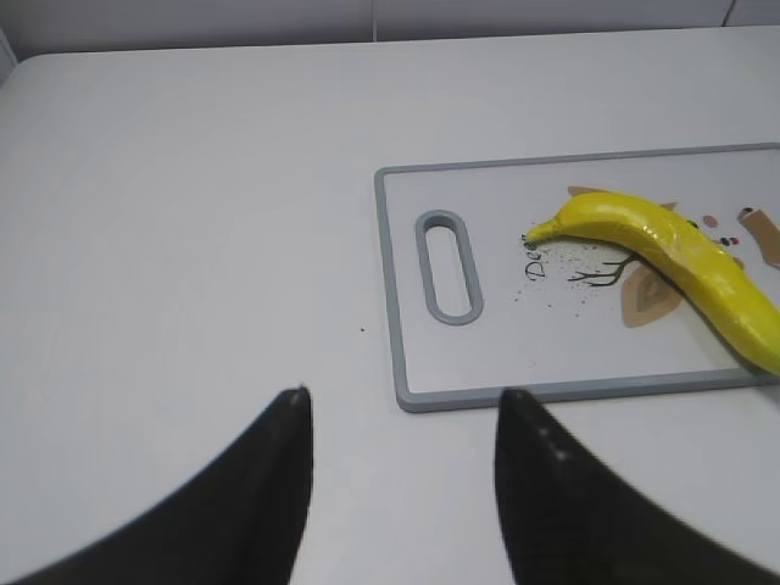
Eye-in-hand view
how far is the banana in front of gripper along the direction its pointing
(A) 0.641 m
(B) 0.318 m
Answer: B
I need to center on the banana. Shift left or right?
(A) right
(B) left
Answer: A
